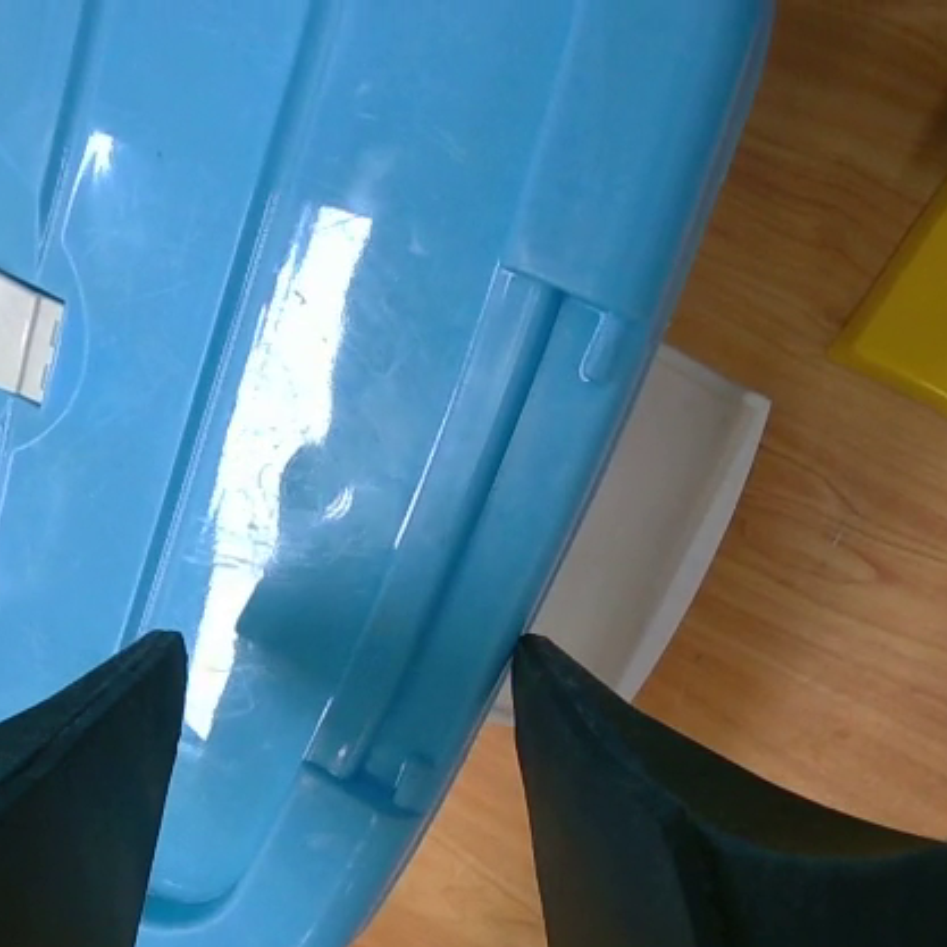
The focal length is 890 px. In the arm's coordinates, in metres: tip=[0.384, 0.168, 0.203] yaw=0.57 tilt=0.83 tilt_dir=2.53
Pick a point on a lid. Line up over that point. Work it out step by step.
Lid: at (357, 248)
Going straight down, the gripper lands at: (345, 655)
Gap right in the picture ≈ 0.003 m
Gap up in the picture ≈ 0.066 m
Picture right, in the arm's axes = (cos(yaw), sin(yaw)) = (cos(0.57), sin(0.57)) = (0.842, 0.540)
Picture up, in the arm's axes = (-sin(yaw), cos(yaw)) = (-0.540, 0.842)
Move = gap right * picture right + gap up * picture up = 0.003 * (0.842, 0.540) + 0.066 * (-0.540, 0.842) = (-0.033, 0.057) m
Goal = tip + move = (0.384, 0.168) + (-0.033, 0.057) = (0.351, 0.225) m
Distance to move = sqrt((-0.033)^2 + 0.057^2) = 0.066 m
Already lined up (within 0.02 m)? 0.066 >= 0.02, so no
